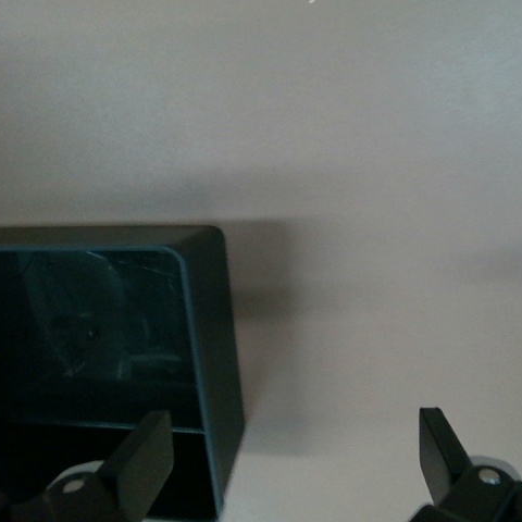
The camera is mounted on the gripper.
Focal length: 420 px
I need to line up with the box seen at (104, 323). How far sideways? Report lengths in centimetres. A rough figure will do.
left by 19
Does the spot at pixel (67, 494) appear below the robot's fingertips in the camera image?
yes
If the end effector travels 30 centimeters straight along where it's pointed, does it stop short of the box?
no
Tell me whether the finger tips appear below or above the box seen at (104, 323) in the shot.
below
